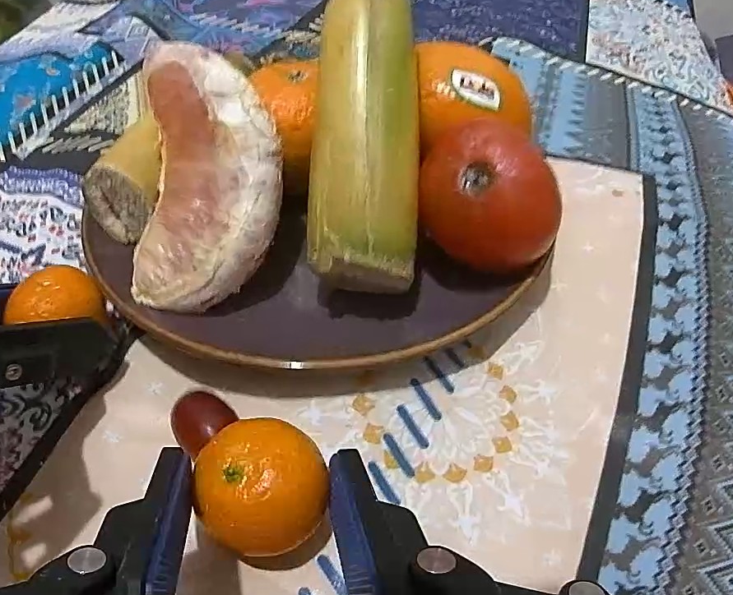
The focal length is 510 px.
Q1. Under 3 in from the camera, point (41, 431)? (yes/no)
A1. no

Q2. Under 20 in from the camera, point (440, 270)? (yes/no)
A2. yes

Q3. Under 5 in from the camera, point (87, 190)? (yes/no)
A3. no

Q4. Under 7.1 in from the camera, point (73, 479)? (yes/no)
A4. yes

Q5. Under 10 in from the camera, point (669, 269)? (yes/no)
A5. yes

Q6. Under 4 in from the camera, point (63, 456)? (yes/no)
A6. no

